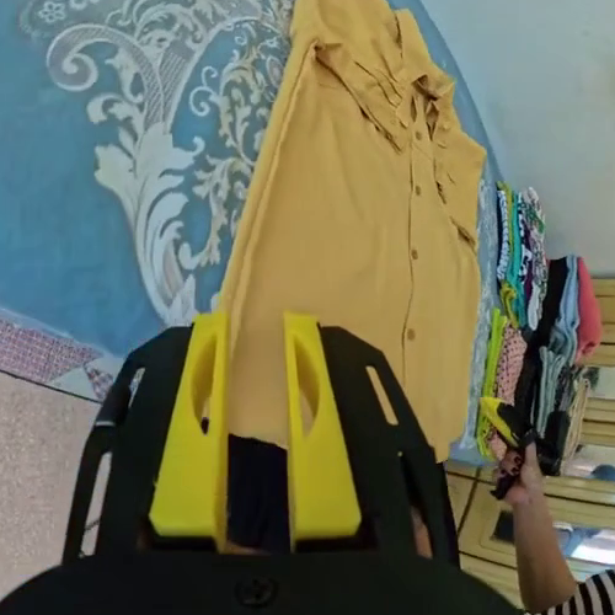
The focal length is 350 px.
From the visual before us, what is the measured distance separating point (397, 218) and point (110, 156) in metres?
0.415

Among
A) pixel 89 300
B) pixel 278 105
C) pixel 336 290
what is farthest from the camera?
pixel 336 290

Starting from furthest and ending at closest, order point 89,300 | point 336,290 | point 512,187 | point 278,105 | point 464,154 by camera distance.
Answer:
point 512,187 > point 464,154 > point 336,290 > point 278,105 > point 89,300

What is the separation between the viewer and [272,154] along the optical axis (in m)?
0.297

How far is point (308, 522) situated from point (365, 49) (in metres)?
0.589

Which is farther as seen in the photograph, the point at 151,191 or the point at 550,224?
the point at 550,224

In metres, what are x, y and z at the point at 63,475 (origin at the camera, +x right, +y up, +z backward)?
(-0.569, -0.397, -0.623)

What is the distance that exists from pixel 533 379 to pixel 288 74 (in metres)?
1.446

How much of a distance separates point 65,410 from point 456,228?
96.1 centimetres

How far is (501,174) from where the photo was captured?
132.7cm

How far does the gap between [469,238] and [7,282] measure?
826 mm

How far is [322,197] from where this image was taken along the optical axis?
1.211ft

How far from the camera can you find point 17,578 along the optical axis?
0.487 m

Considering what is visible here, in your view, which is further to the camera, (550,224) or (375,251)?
(550,224)

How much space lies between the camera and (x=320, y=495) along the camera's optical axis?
0.216ft

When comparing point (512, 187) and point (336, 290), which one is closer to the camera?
point (336, 290)

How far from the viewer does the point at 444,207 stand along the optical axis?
664 millimetres

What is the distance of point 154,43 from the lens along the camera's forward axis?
0.719ft

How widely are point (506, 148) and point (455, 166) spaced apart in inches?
28.86

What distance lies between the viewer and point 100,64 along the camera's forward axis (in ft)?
0.615

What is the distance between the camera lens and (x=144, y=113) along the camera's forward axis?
0.217 m

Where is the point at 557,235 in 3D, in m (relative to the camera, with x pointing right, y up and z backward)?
(1.328, 0.388, -1.567)

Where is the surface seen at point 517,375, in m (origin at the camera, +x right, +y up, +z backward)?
(0.788, -0.238, -1.160)
